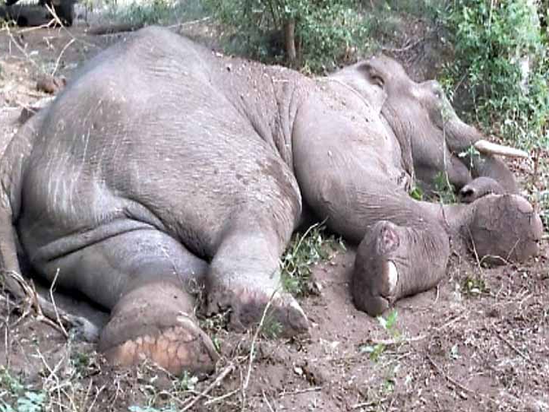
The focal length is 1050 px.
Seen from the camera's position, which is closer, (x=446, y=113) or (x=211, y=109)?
(x=211, y=109)

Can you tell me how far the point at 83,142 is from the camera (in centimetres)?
461

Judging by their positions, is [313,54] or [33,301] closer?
[33,301]

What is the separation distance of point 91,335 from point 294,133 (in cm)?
189

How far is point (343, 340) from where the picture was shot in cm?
447

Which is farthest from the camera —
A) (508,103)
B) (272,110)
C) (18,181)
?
(508,103)

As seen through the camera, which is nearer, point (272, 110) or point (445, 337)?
point (445, 337)

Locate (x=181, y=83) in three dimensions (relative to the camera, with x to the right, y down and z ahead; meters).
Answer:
(-0.45, -0.59, 5.05)

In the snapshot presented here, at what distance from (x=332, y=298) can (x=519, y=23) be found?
3398 mm

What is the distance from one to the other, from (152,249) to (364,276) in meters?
1.00

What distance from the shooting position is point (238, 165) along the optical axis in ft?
15.7

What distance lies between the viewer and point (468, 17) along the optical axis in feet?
24.8

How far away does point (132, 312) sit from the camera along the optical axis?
3852 mm

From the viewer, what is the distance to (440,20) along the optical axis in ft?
26.8

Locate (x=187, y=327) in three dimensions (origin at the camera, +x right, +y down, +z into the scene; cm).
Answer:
(-31, 43, 371)

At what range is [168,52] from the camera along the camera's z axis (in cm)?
522

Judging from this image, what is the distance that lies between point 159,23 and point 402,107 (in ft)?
6.86

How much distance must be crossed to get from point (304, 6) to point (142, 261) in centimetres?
340

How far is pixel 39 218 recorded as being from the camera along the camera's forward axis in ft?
15.1

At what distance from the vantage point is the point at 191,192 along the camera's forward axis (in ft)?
15.1

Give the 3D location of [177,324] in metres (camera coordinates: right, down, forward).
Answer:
(-0.34, 0.42, 3.71)

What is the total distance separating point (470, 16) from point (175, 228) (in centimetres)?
390

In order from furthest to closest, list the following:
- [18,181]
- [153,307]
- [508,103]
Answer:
[508,103] → [18,181] → [153,307]
